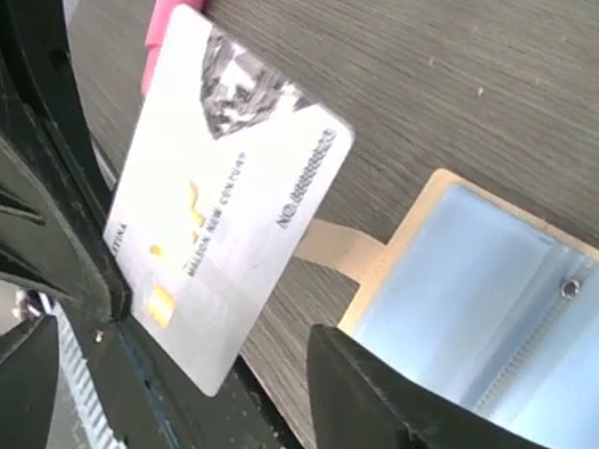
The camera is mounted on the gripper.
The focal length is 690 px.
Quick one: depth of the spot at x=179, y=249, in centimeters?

16.9 cm.

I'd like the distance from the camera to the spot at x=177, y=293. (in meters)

0.174 m.

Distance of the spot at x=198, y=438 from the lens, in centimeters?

36.7 cm.

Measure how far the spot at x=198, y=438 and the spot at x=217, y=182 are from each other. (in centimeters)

24.8 cm.

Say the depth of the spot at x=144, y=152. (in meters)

0.169 m.

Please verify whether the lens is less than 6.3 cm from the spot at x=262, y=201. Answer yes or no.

No.

